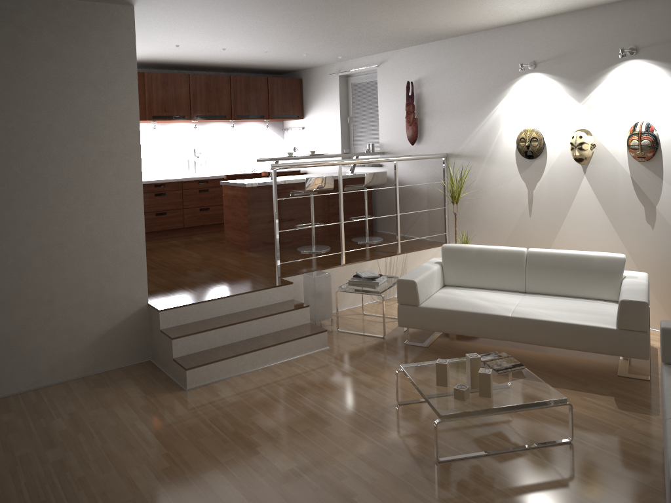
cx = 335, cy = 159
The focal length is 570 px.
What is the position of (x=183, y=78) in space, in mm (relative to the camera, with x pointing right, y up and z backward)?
(-2074, 1109, -7810)

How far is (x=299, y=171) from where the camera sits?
9012mm

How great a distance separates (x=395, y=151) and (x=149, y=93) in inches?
130

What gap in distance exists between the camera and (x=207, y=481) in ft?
9.51

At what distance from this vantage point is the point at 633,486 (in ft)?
8.98

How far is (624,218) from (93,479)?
442cm

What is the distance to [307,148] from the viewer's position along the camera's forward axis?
894cm

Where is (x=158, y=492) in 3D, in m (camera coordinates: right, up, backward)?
(-0.87, -1.64, -2.82)

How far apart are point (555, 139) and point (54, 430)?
4680 millimetres

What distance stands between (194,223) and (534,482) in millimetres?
5942

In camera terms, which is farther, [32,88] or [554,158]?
[554,158]

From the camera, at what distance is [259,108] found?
8.51 m

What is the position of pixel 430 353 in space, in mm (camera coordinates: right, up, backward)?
(746, -1520, -4488)

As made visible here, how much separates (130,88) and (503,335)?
3381mm

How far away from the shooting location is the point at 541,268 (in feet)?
15.2

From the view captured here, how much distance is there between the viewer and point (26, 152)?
4.05 meters

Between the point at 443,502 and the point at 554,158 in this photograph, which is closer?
the point at 443,502

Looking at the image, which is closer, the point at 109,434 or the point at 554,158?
the point at 109,434

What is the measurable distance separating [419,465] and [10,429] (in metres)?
2.49

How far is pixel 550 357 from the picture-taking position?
4338mm

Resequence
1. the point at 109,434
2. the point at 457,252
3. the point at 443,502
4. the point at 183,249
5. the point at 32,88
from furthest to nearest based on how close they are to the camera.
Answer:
the point at 183,249 → the point at 457,252 → the point at 32,88 → the point at 109,434 → the point at 443,502

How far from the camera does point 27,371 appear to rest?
4.07 m

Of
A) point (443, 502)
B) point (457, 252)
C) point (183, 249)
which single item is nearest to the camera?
point (443, 502)
